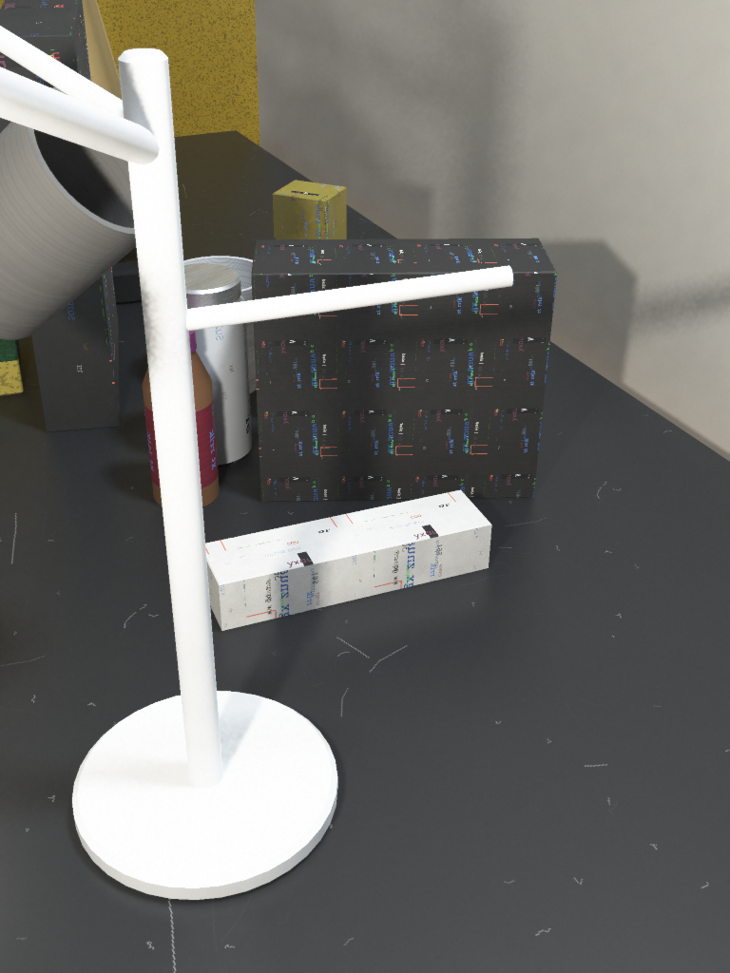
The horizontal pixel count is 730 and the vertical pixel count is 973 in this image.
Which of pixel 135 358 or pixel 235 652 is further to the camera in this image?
pixel 135 358

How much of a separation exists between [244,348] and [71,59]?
0.730ft

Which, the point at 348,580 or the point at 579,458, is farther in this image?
the point at 579,458

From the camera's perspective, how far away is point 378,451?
789mm

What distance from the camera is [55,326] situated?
2.778ft

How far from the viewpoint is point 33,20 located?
791mm

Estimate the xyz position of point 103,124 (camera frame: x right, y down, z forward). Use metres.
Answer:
(-0.082, -0.114, 0.357)

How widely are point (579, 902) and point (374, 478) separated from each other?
0.355 m

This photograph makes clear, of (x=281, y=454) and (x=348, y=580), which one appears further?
(x=281, y=454)

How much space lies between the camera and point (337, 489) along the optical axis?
804 millimetres

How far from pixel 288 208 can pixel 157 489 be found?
219mm

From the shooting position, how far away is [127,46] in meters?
2.779

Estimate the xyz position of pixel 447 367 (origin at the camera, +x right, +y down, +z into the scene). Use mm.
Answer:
(55, -80, 757)

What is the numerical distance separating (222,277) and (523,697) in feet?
1.179

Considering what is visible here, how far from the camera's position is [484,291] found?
730 mm

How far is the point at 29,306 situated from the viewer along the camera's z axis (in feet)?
1.673

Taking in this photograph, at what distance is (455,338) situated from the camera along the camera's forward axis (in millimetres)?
747

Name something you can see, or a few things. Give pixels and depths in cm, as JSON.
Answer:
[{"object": "box", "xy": [345, 558], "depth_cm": 69.0}]
